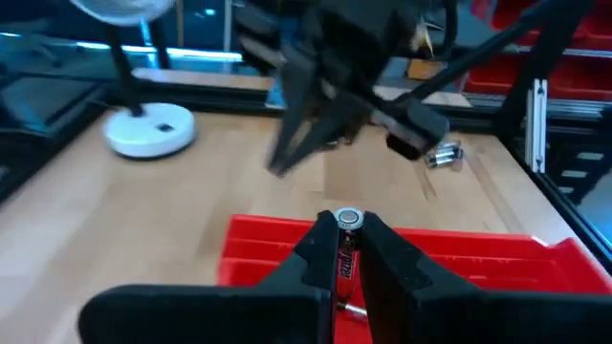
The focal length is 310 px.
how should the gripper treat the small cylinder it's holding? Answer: grip it gently, don't crush it
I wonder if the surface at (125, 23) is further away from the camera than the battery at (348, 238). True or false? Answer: True.
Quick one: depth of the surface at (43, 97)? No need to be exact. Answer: 227 centimetres.
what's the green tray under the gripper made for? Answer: the tray is red, not green
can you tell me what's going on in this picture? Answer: a black gripper holds a small silver-topped cylinder over a red tray on a wooden table, with a blurry dark robot arm and a round white device behind it.
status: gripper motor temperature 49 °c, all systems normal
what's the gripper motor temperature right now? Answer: the gripper motor is at 49 °c.
